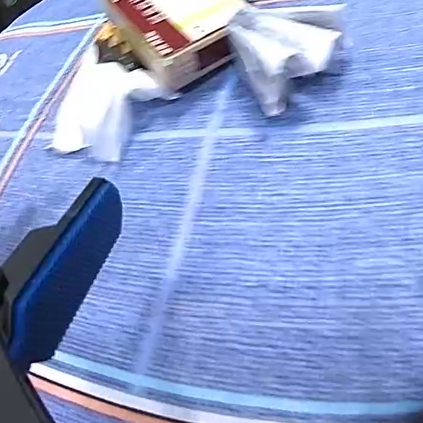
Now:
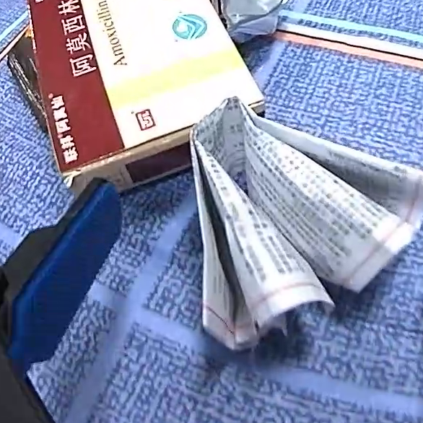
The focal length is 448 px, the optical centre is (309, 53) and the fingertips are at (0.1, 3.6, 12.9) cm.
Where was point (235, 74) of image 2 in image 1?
[239, 4]
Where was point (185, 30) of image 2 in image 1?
out of view
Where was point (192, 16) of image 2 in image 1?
out of view
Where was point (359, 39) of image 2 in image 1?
out of view
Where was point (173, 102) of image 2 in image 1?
[211, 21]
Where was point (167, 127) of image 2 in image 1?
[212, 29]
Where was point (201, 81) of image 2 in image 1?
[222, 10]
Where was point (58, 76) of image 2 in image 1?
[144, 26]
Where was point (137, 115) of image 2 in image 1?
[194, 29]
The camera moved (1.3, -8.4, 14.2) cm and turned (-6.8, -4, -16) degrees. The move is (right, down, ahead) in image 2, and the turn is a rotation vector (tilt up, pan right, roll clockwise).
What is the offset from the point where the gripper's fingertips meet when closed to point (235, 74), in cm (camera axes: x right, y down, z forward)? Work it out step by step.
Match in image 1: (239, 4)
Lens distortion: small
Corrected for the turn = (239, 4) rotated by (6.8, 4, 16) degrees = (293, -63)
Parallax in y = -63 − 74 = -137 px
Pixels from centre = -63 − 53 = -116 px
Depth = (focal length × move down − pixels from centre × move ahead) / parallax = (448 × (-8.4) − (-116) × 14.2) / (-137) = (-3763.2 − (-1647.2)) / (-137) = -2116 / (-137) = 15.4 cm
Right of the camera = (x − centre x) × depth / focal length = (235 − 309) × 15.4 / 448 = -2.5 cm
Down from the camera = (y − centre y) × depth / focal length = (74 − 53) × 15.4 / 448 = 0.7 cm
Offset = (right, down, depth) − fingertips = (-2.5, 0.7, 15.4) − (0.1, 3.6, 12.9) = (-2.6, -2.9, 2.5) cm
Between the fingers? no
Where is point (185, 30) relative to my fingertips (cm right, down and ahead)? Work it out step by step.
Match in image 1: out of view, so can't triangulate
Depth ≈ 16.1 cm
Right of the camera = (x − centre x) × depth / focal length = (185 − 309) × 16.1 / 448 = -4.5 cm
Down from the camera = (y − centre y) × depth / focal length = (30 − 53) × 16.1 / 448 = -0.8 cm
Offset = (right, down, depth) − fingertips = (-4.5, -0.8, 16.1) − (0.1, 3.6, 12.9) = (-4.6, -4.4, 3.2) cm
Between the fingers? no
